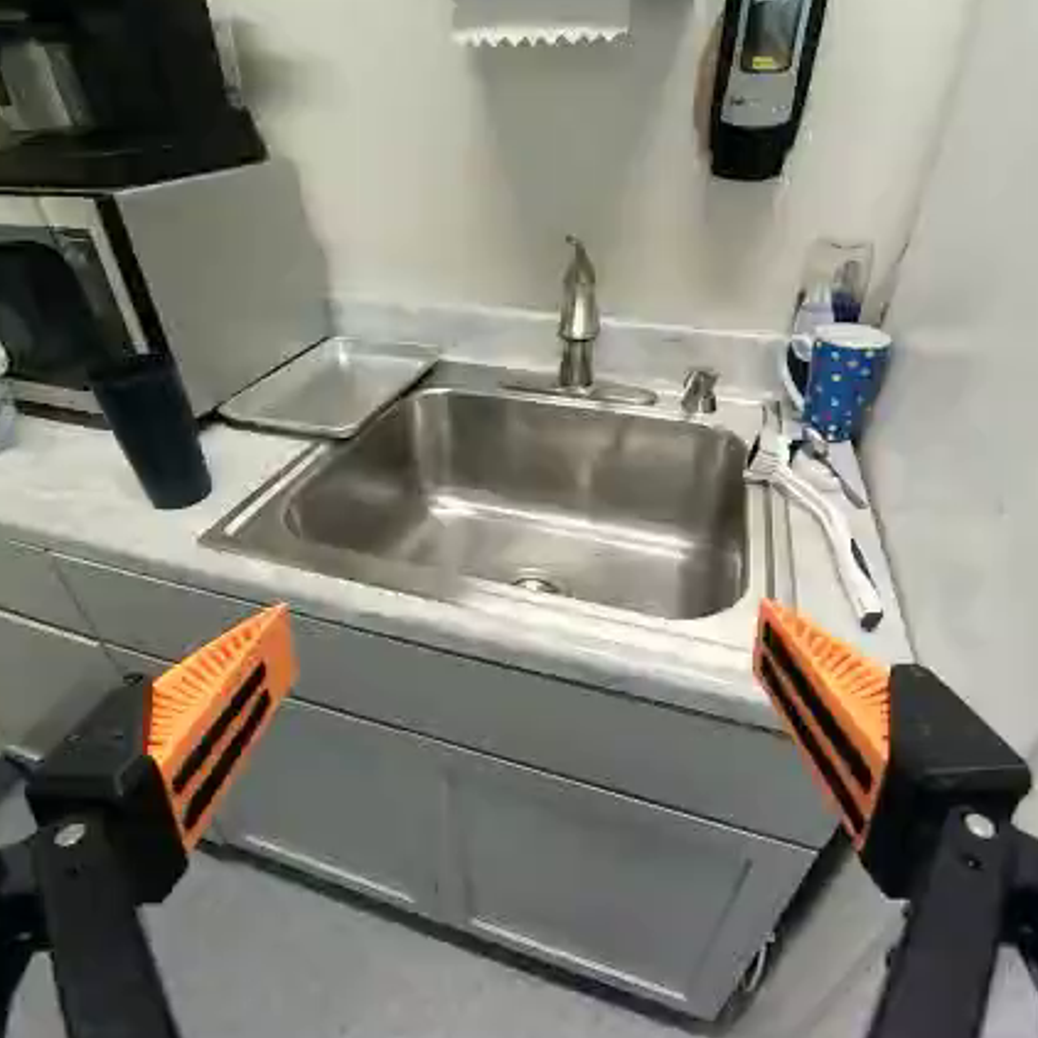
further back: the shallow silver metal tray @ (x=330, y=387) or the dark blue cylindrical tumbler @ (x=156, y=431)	The shallow silver metal tray.
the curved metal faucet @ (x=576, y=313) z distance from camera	88.1 centimeters.
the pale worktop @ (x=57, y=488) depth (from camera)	76.5 centimeters.
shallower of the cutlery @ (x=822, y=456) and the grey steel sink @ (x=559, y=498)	The cutlery.
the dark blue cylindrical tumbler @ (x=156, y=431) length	17.9 centimeters.
